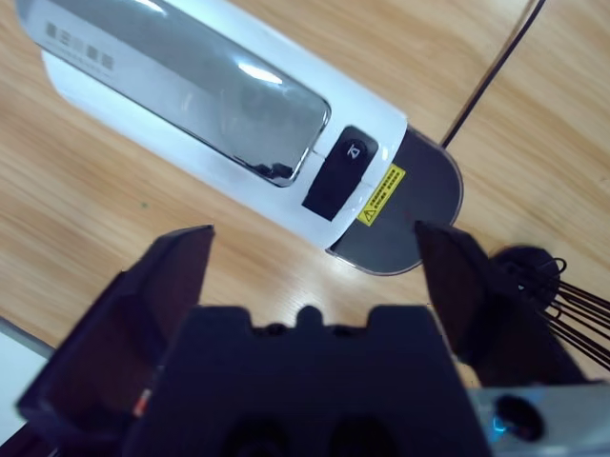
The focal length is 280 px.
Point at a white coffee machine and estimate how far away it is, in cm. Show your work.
Location: (192, 133)
Edges: (196, 176), (280, 34)
Apparent size = √((280 - 196)² + (176 - 34)²) = 165 px
True size ≈ 9.0 cm
Depth = focal length · true size / apparent size = 280 · 9.0 / 165 = 15.3 cm
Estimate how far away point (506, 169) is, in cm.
35.6
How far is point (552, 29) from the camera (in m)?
0.319
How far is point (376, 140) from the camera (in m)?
0.144
